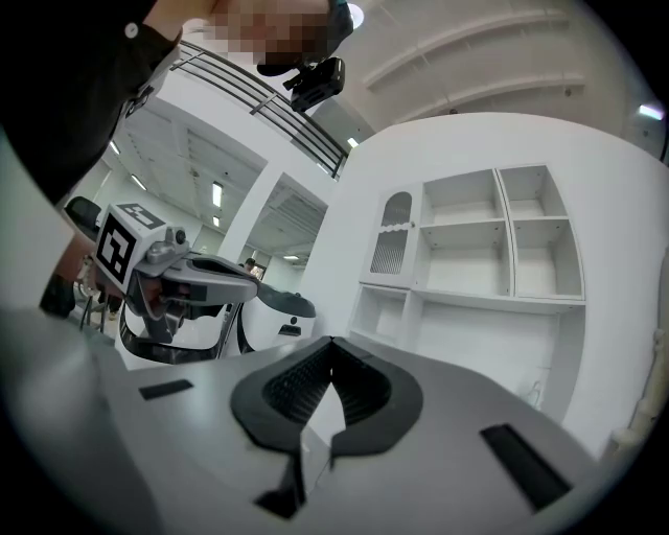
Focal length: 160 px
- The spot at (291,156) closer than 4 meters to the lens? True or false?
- true
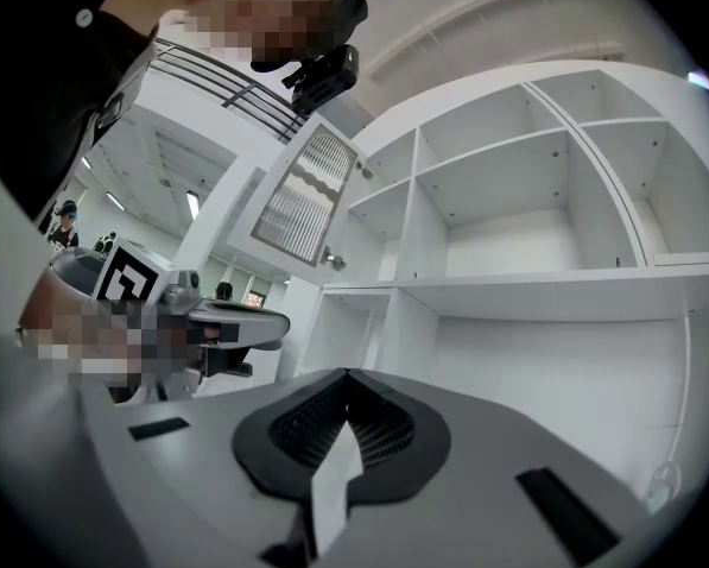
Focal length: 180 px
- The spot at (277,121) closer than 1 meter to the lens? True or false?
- false
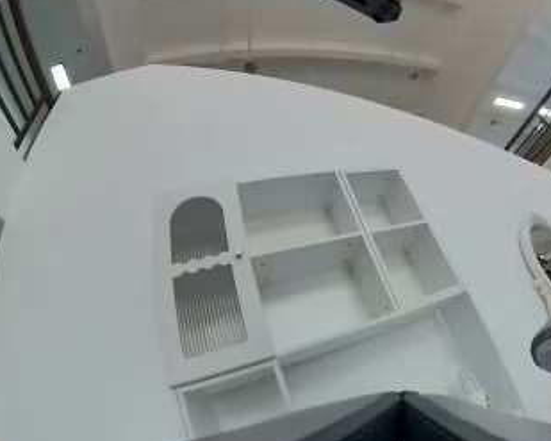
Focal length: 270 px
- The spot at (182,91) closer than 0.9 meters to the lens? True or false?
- false
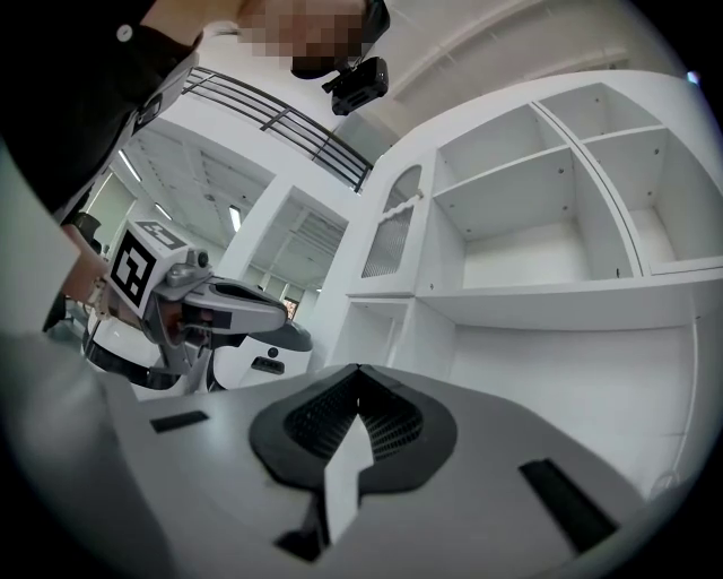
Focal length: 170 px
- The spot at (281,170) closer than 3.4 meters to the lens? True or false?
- true
